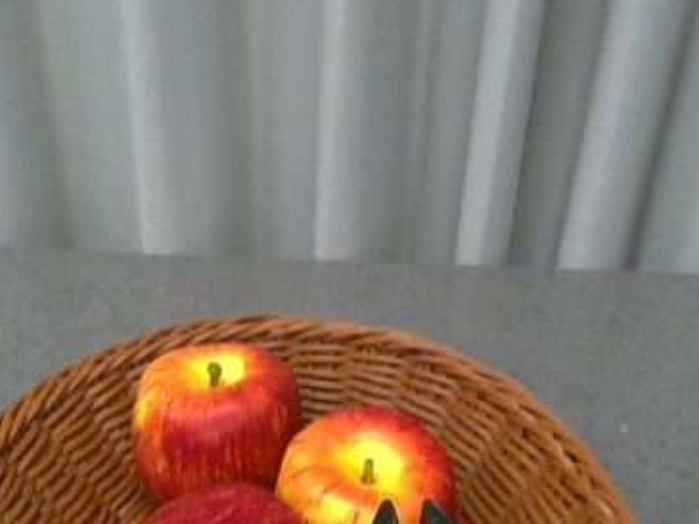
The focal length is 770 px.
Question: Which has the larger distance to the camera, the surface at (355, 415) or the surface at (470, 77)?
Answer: The surface at (470, 77).

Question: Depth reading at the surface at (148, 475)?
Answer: 29.0 cm.

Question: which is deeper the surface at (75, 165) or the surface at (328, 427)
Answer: The surface at (75, 165).

